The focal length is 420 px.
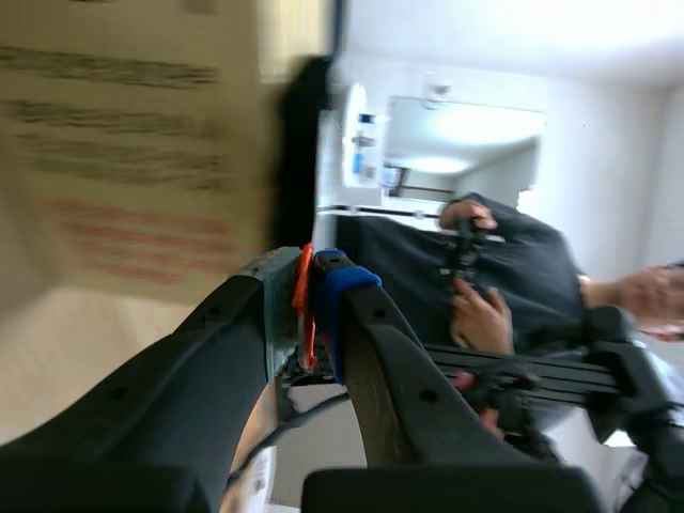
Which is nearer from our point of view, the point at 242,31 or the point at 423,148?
the point at 242,31

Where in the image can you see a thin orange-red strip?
[306,315]

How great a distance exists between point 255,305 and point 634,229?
9.642 ft

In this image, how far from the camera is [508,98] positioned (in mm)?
2507

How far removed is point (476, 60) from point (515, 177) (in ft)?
2.535

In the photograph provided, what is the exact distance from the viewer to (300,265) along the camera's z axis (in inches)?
4.29

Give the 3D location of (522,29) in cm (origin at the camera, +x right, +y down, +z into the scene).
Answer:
(85.3, -110.5, 202.8)

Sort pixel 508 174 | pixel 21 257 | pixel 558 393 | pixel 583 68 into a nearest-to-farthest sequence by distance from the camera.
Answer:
pixel 21 257 < pixel 558 393 < pixel 583 68 < pixel 508 174

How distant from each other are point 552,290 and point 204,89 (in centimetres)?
100.8

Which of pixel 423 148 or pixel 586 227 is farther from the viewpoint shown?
pixel 423 148

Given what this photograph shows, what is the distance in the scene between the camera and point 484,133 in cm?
272.0

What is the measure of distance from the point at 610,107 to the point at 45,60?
2956 millimetres

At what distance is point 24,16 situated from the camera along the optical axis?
117mm

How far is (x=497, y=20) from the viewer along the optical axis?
198.8 cm

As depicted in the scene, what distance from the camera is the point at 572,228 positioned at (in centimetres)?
250.9

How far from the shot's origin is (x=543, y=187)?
2.518 metres

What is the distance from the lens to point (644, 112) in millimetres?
2422

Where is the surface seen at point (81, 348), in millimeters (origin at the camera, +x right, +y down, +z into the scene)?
(-134, 48, 208)
